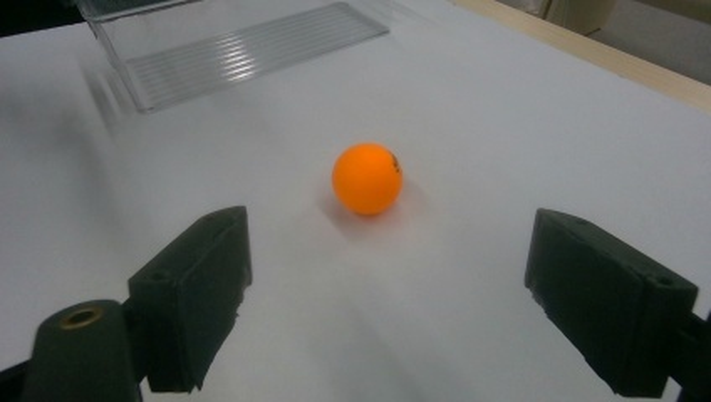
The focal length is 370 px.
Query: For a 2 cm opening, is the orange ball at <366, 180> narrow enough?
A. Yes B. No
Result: B.
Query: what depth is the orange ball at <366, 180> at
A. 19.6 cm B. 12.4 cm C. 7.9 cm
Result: A.
